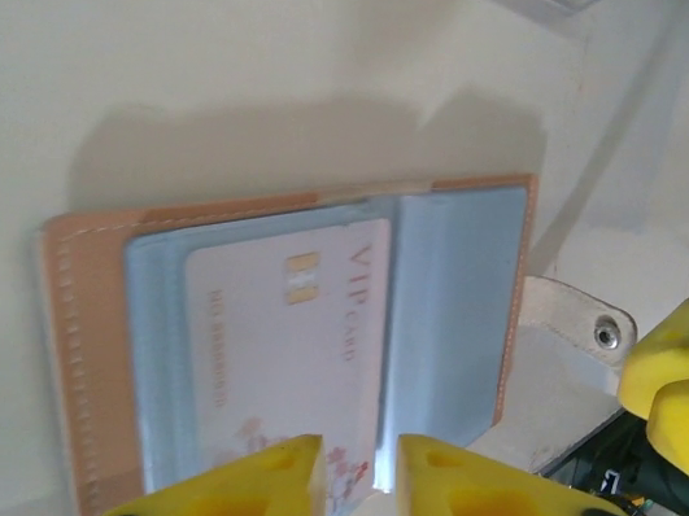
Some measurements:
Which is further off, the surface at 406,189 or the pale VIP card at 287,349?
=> surface at 406,189
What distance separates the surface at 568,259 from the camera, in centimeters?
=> 23.0
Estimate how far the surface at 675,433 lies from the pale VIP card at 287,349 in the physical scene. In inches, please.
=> 3.4
